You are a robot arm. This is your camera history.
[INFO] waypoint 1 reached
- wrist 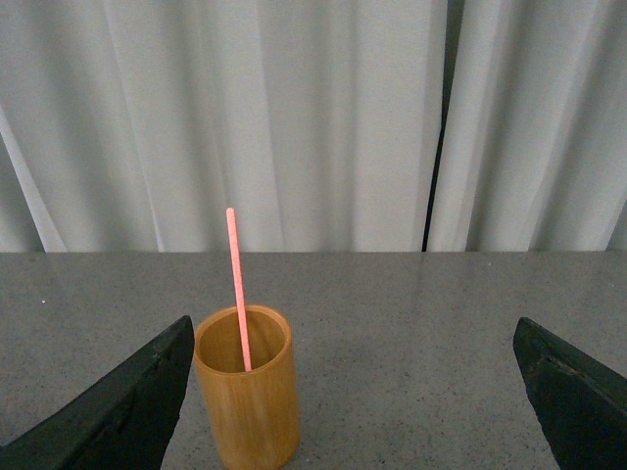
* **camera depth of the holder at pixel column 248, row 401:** 0.283 m
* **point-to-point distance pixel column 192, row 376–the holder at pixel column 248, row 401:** 0.171 m
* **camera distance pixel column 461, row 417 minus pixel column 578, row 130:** -0.192 m
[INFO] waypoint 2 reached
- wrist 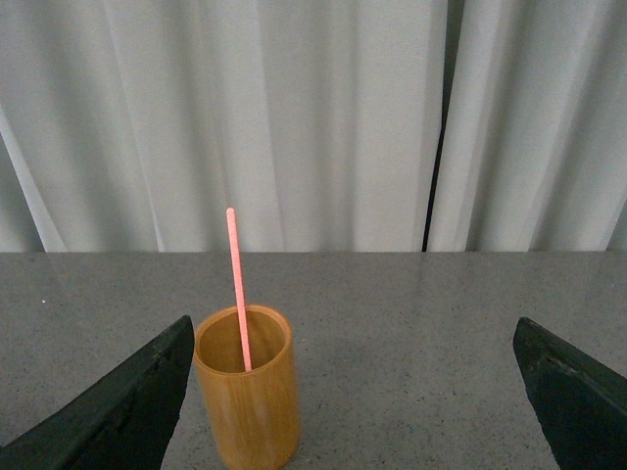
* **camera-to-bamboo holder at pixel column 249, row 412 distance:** 0.289 m
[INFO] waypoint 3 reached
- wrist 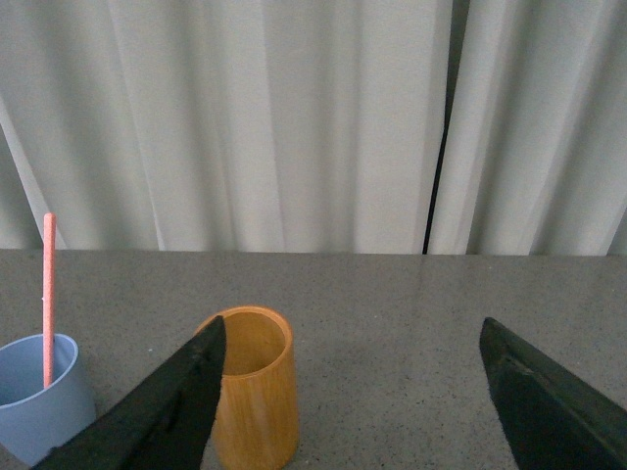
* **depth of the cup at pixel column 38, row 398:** 0.289 m
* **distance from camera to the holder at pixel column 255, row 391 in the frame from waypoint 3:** 0.278 m
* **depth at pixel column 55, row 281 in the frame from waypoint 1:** 0.596 m
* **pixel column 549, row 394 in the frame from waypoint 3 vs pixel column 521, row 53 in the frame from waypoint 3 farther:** Pixel column 521, row 53 in the frame from waypoint 3
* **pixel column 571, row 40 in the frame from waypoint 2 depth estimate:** 0.490 m
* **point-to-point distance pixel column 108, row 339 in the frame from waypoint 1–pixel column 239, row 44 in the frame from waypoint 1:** 0.413 m
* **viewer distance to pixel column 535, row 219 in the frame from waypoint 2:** 0.616 m
